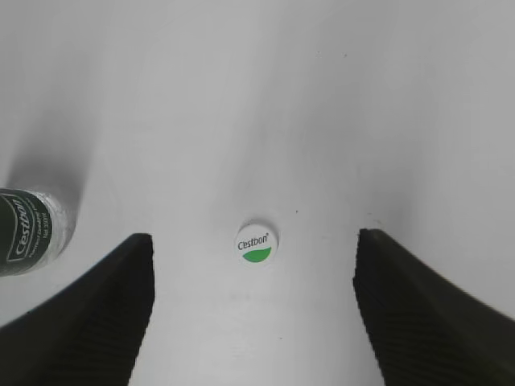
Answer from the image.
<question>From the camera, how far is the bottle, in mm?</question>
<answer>Close to 244 mm.</answer>
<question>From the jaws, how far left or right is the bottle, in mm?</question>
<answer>From here, 132 mm to the left.</answer>
